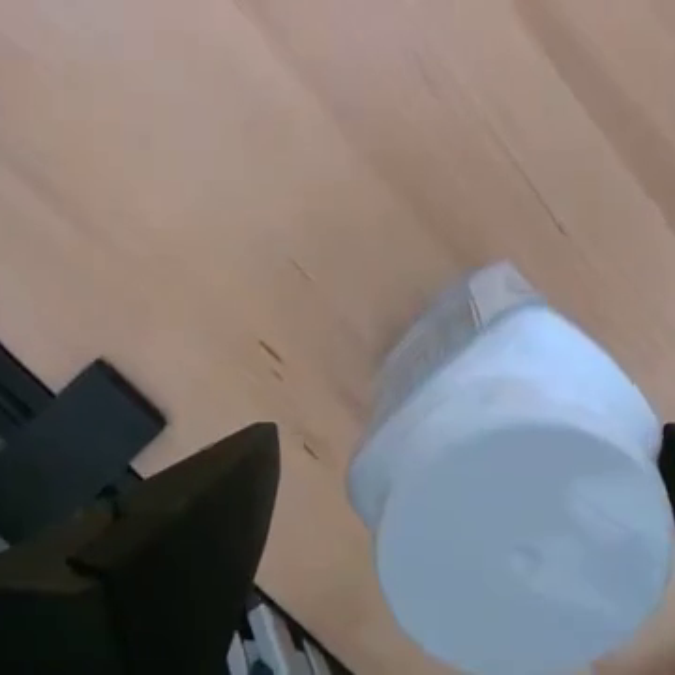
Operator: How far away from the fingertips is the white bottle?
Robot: 3.1 cm
